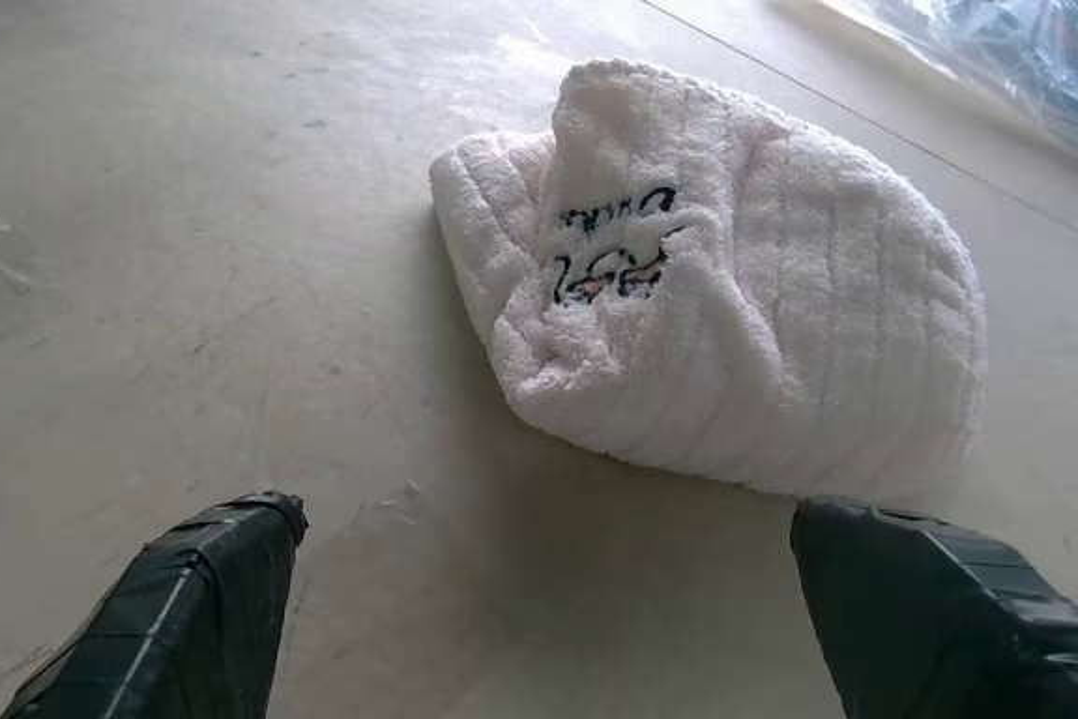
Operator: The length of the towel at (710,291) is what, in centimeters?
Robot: Approximately 14.6 cm.
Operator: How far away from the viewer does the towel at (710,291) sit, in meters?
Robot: Approximately 0.163 m.
